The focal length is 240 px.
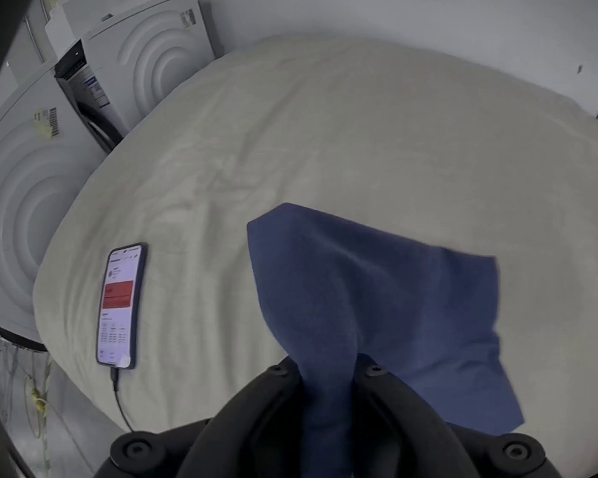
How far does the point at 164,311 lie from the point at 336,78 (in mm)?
538

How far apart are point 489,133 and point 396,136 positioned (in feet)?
0.645

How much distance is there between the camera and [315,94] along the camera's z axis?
418 mm

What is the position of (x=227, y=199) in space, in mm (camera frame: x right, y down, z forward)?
(-93, -51, 305)

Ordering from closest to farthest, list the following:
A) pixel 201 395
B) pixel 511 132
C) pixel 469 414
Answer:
pixel 469 414, pixel 201 395, pixel 511 132

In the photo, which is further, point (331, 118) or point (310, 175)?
point (331, 118)

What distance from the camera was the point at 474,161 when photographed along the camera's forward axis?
28.3 cm

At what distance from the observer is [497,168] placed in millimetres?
272

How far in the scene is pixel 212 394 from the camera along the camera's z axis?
19.6 cm

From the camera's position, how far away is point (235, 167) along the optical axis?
1.096ft

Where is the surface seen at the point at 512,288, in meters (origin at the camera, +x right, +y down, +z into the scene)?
(0.237, 0.053, 0.192)

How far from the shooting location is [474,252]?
0.222 meters

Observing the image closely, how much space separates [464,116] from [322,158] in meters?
0.303

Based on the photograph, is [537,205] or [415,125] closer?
[537,205]

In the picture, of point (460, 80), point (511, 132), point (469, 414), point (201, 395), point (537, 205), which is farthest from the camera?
point (460, 80)

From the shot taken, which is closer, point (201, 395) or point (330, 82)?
point (201, 395)

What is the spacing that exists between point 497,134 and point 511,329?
35.3cm

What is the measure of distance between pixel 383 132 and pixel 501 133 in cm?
24.8

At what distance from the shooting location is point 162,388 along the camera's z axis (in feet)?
0.669

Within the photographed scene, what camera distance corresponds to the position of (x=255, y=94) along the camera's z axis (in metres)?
0.450

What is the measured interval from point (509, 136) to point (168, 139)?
2.175ft

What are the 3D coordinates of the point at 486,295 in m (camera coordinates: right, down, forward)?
(0.194, 0.057, 0.194)

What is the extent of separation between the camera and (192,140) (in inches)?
15.63
